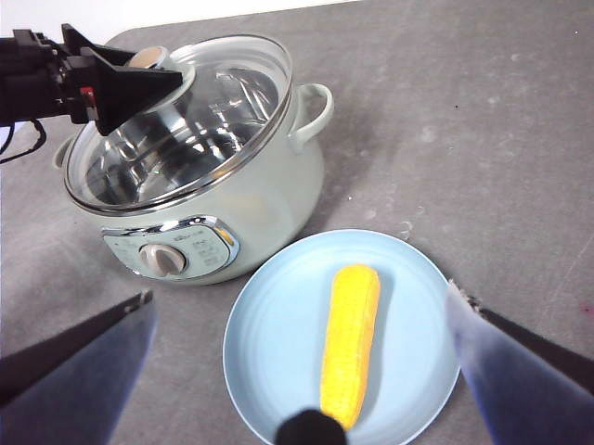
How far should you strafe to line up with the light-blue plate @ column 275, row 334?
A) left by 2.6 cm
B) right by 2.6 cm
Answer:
A
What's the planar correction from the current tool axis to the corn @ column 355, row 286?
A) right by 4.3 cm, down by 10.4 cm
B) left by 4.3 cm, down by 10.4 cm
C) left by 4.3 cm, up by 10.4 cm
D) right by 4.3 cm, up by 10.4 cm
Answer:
A
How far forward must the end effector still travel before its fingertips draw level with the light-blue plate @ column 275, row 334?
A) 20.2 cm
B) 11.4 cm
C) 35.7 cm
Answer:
A
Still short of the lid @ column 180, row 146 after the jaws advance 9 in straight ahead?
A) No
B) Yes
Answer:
B
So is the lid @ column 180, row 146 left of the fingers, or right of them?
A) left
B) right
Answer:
A
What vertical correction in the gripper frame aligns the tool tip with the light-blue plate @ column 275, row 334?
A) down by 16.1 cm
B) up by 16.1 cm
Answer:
A
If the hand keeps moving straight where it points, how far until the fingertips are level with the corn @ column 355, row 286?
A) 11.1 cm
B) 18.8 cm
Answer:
B
